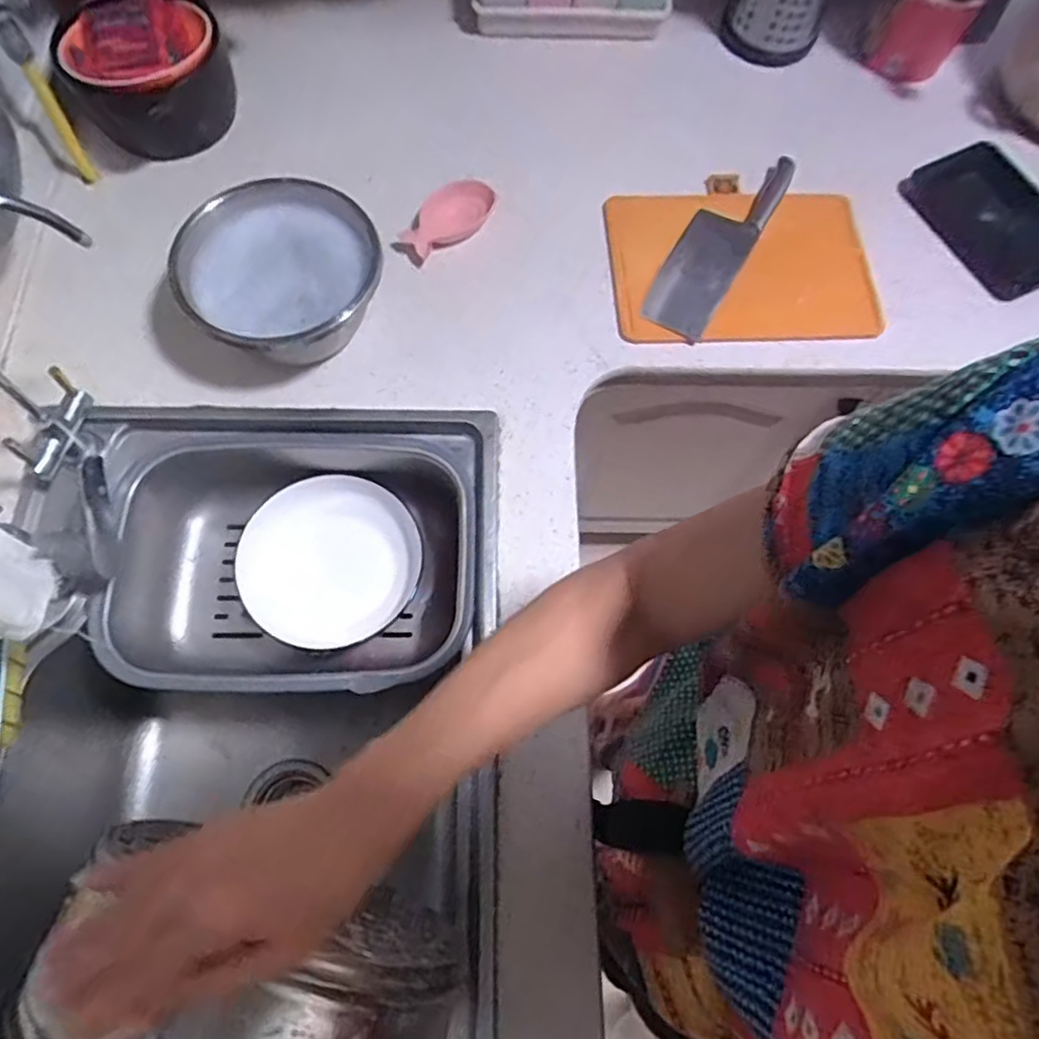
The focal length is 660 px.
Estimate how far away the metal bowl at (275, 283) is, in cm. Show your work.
Endpoints: (167, 271), (382, 271)
Real size: about 21.5 cm
Size in the image = 382 - 167 = 215 px
Distance = focal length * real size / size in the image = 660 * 21.5 / 215 = 66.0 cm
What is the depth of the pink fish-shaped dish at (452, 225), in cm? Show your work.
Endpoints: (487, 184), (414, 256)
Real size: about 11.6 cm
Size in the image = sqrt((487 - 414)^2 + (256 - 184)^2) = 103 px
Distance = focal length * real size / size in the image = 660 * 11.6 / 103 = 74.3 cm
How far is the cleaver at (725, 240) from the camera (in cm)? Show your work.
Endpoints: (784, 155), (678, 336)
Real size: about 24.0 cm
Size in the image = sqrt((784 - 678)^2 + (336 - 155)^2) = 210 px
Distance = focal length * real size / size in the image = 660 * 24.0 / 210 = 75.4 cm
